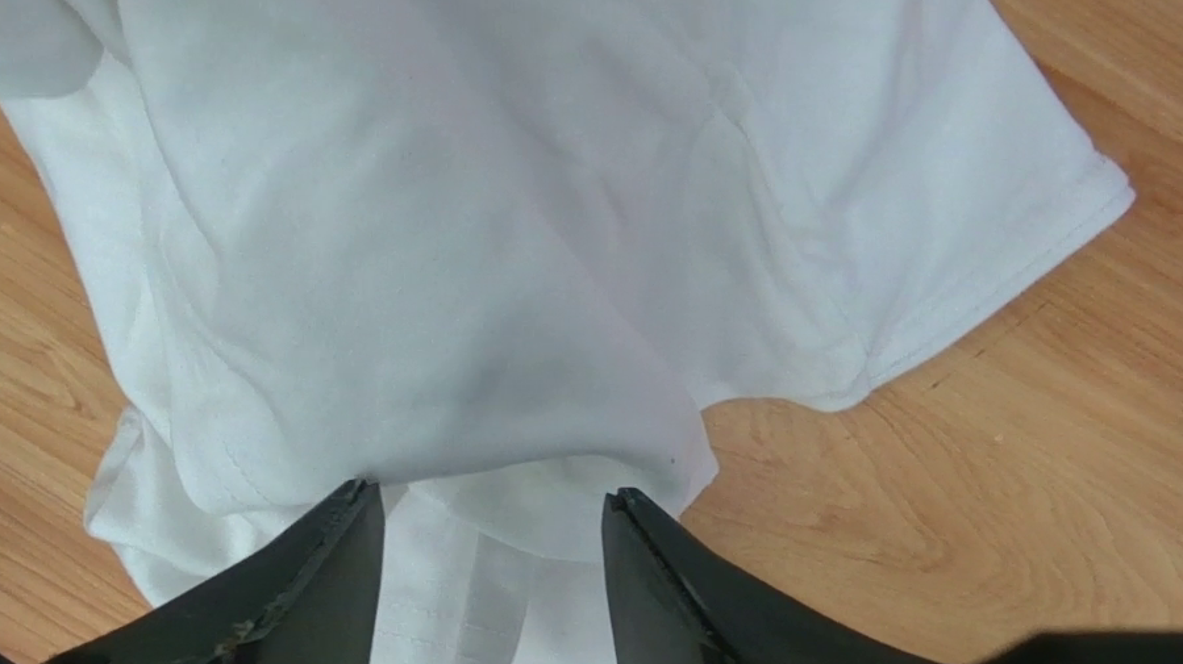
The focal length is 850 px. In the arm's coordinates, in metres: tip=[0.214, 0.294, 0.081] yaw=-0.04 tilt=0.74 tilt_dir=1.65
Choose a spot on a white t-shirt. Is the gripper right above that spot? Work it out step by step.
White t-shirt: pixel (452, 232)
Going straight down, the gripper lands at: (520, 436)
Error right in the picture ~ -0.004 m
Error up in the picture ~ 0.047 m
Picture right, in the arm's axes = (cos(yaw), sin(yaw)) = (cos(-0.04), sin(-0.04)) = (0.999, -0.040)
Picture up, in the arm's axes = (-sin(yaw), cos(yaw)) = (0.040, 0.999)
Move = error right * picture right + error up * picture up = -0.004 * (0.999, -0.040) + 0.047 * (0.040, 0.999) = (-0.002, 0.047) m
Target = tip + move = (0.214, 0.294) + (-0.002, 0.047) = (0.212, 0.341) m
Distance to move = sqrt((-0.002)**2 + 0.047**2) = 0.047 m
Lined up (within 0.02 m)? 0.047 >= 0.02, so no
